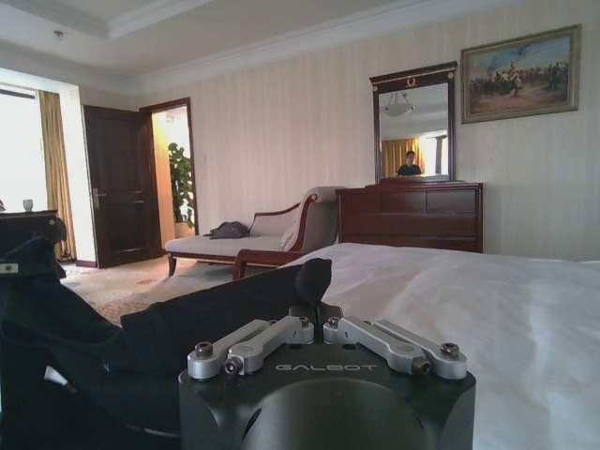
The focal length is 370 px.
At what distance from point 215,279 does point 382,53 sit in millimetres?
2685

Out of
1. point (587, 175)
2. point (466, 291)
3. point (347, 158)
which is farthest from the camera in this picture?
point (347, 158)

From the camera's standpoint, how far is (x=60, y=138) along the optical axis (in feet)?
15.161

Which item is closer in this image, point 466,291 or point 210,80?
point 466,291

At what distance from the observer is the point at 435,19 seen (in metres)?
3.113

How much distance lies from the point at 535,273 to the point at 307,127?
308.0cm

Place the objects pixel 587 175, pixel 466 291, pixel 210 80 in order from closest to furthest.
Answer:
pixel 466 291, pixel 587 175, pixel 210 80

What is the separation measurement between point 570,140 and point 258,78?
2.983m

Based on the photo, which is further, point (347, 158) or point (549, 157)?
point (347, 158)

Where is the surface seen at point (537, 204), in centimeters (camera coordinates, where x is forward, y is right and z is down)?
(290.0, 193.1, -18.6)

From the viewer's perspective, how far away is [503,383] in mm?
482

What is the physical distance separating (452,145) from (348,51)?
1364 mm

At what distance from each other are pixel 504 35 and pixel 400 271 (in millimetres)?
2794

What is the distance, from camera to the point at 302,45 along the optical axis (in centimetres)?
374.0

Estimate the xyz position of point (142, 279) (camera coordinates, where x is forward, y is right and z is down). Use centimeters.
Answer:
(384.4, -160.3, 54.5)

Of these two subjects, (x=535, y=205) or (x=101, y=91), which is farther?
(x=101, y=91)

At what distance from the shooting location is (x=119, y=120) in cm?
470.3

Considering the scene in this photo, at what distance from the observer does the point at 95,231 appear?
14.687 feet

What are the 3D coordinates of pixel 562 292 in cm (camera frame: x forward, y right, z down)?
(81.3, 59.6, 14.5)

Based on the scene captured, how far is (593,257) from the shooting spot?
9.012ft

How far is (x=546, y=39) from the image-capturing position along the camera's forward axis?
2.747 metres

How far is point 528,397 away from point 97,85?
5.280 m

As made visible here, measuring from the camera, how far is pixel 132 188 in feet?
15.888
